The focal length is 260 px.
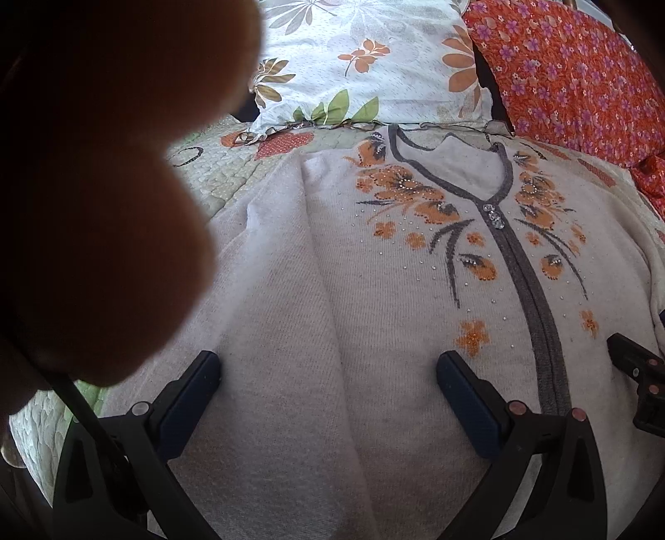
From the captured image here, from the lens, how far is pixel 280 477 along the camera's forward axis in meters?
0.072

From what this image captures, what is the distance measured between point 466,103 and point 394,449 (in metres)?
0.444

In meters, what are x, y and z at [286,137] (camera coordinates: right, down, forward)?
(-0.063, -0.209, 0.336)

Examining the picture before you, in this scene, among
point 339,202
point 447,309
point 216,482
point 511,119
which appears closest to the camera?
point 216,482

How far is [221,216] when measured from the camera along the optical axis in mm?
177

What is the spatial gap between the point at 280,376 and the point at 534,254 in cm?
17.4

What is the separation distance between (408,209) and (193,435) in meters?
0.195

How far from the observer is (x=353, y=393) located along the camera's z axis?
0.330ft

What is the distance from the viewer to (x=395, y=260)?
14.9cm

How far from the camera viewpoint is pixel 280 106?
0.340 metres

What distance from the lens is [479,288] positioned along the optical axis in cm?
12.5

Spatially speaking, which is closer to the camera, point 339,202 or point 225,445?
point 225,445

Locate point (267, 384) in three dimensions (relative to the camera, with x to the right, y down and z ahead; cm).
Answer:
(-2.4, 4.3, 9.5)

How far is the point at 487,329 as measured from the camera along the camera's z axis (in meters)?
0.107

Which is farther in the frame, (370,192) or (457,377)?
(370,192)

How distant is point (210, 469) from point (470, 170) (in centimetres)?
30.6

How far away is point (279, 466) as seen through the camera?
7.4 centimetres
